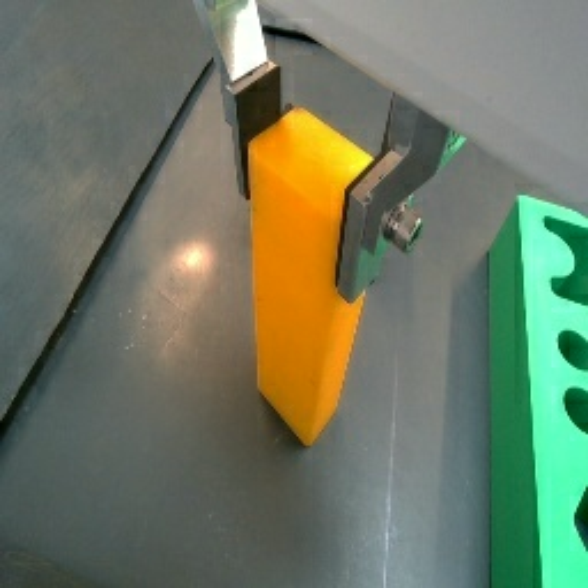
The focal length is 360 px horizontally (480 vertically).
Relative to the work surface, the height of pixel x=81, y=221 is 2.4 cm.
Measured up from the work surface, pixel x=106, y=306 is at 0.0 cm.
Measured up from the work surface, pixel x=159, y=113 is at 1.8 cm.
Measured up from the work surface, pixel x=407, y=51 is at 20.1 cm.
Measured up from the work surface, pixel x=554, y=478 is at 5.0 cm.
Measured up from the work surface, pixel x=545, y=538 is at 5.0 cm.
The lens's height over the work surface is 23.5 cm.
